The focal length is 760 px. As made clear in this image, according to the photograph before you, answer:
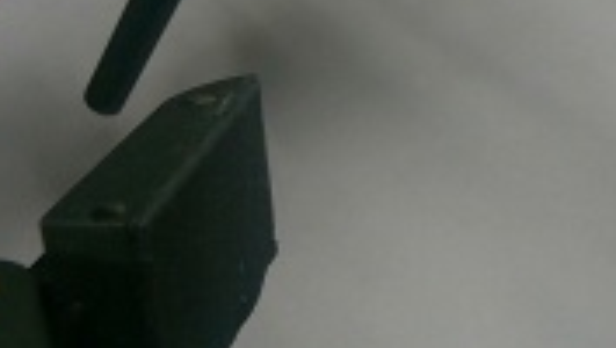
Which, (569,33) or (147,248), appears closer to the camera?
(147,248)

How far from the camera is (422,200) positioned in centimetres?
23.1

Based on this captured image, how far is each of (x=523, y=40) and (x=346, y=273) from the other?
95 mm

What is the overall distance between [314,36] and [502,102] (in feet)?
0.288

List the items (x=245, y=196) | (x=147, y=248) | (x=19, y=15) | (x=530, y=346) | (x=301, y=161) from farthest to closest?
(x=19, y=15) → (x=301, y=161) → (x=530, y=346) → (x=245, y=196) → (x=147, y=248)

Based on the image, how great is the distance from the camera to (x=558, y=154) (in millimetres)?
214

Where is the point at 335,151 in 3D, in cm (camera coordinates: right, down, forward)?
(1.0, -0.8, 25.9)

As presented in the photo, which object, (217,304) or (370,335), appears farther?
(370,335)

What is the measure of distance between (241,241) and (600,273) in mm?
128

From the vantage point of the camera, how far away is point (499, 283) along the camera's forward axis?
0.672ft

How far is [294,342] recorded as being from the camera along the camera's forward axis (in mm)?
231

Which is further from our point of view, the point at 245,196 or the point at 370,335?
the point at 370,335

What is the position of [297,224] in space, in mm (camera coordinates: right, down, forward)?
(-2, 16, 251)

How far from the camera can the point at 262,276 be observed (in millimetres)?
103

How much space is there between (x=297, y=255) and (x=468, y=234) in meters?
0.057

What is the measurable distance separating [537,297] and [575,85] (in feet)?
0.227

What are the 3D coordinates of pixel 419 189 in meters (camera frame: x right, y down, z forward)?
(0.035, 0.005, 0.234)

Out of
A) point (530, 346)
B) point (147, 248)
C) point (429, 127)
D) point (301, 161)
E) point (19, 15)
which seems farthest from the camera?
point (19, 15)

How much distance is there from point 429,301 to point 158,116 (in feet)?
0.442

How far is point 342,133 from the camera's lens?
0.260 m

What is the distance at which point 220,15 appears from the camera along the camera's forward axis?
0.326 metres

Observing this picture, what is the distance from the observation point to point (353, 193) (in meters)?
0.246

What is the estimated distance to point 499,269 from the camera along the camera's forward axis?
20.7 cm
